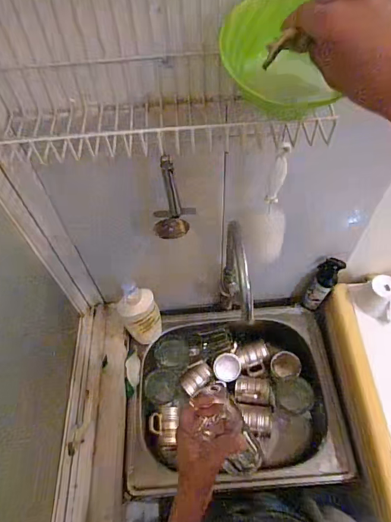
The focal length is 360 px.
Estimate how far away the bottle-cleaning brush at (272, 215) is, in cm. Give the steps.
Edges: (282, 142), (272, 261)
Real span across the view: about 19.7 cm
Apparent span = sqrt((282 - 272)^2 + (261 - 142)^2) = 119 px
Depth = focal length * real span / apparent span = 360 * 19.7 / 119 = 59.6 cm
